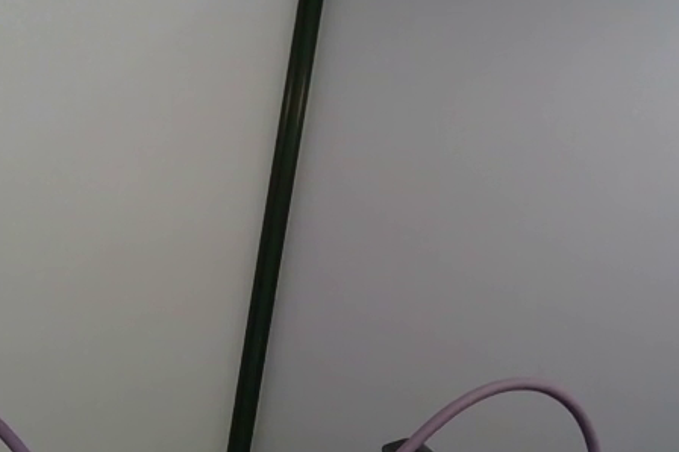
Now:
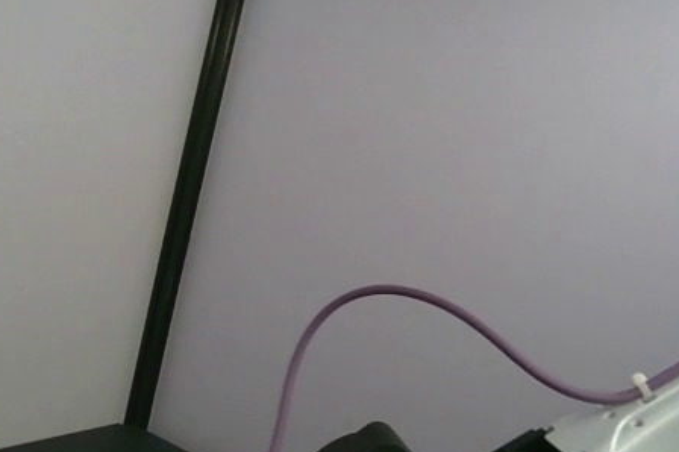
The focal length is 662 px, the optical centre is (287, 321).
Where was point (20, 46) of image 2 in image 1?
[117, 147]
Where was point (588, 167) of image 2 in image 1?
[652, 207]
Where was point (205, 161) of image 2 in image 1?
[284, 226]
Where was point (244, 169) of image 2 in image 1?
[321, 231]
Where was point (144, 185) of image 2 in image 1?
[230, 254]
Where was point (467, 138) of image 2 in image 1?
[529, 188]
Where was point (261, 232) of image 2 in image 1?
[340, 289]
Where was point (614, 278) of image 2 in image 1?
out of view
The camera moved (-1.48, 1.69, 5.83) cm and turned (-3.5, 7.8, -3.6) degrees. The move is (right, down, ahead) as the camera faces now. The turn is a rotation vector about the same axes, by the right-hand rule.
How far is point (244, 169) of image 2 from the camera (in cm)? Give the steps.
In image 1: (321, 231)
Lens distortion: small
Without the rotation = (321, 231) rotated by (3.5, -7.8, 3.6) degrees = (238, 189)
Disparity in y = 189 - 169 = 20 px
Pixels from centre = 189 - 321 = -132 px
Depth = (focal length × move down - pixels from centre × move ahead) / disparity = (662 × 1.69 - (-132) × 5.83) / 20 = (1118.78 - (-769.56)) / 20 = 1888.34 / 20 = 94.4 cm
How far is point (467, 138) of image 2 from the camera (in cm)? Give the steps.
In image 1: (529, 188)
Lens distortion: small
Without the rotation = (529, 188) rotated by (3.5, -7.8, 3.6) degrees = (442, 164)
Disparity in y = 164 - 138 = 26 px
Pixels from centre = 164 - 321 = -157 px
Depth = (focal length × move down - pixels from centre × move ahead) / disparity = (662 × 1.69 - (-157) × 5.83) / 26 = (1118.78 - (-915.31)) / 26 = 2034.09 / 26 = 78.2 cm
